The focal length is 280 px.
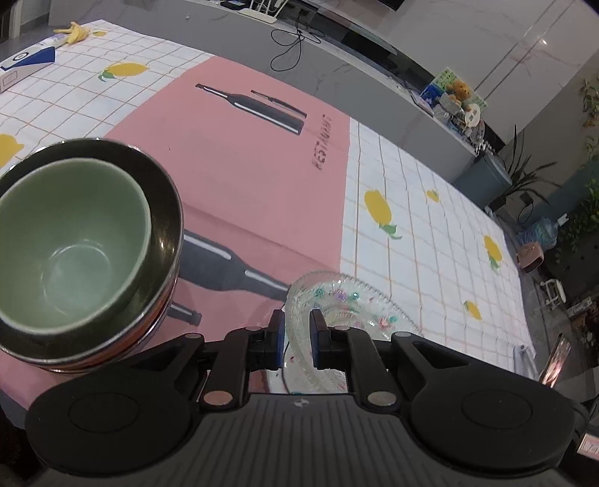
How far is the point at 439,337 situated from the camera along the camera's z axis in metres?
0.292

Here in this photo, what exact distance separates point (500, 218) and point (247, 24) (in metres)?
2.292

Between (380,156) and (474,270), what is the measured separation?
0.257 m

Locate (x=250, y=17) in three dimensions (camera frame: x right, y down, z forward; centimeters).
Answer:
(-23.7, -111.4, 97.9)

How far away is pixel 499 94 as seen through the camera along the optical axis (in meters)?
1.201

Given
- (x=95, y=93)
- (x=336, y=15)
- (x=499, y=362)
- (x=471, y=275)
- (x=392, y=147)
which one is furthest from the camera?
(x=336, y=15)

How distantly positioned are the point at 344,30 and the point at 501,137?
48.64 inches

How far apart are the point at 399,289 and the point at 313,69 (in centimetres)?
128.4

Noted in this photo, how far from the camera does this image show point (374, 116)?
1327mm

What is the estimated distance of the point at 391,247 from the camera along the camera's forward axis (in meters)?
0.333

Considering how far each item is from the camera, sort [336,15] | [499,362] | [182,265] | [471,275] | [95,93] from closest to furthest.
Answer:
[182,265], [95,93], [499,362], [471,275], [336,15]

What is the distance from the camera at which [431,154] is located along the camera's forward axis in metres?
1.425

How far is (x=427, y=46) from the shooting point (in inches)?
44.34

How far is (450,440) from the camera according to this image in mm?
40

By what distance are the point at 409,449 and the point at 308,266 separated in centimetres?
22.0

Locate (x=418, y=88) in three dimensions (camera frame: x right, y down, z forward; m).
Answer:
(0.725, -0.982, 1.390)

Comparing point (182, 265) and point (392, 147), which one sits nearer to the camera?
point (182, 265)

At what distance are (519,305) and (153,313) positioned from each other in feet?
2.151

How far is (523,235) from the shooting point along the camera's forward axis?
72.98 inches

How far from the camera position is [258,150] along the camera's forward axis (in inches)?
12.34

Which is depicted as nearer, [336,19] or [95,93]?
[95,93]

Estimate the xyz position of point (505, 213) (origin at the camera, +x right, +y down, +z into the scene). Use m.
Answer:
(1.752, -0.309, 1.903)

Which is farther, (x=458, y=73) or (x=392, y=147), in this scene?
(x=458, y=73)
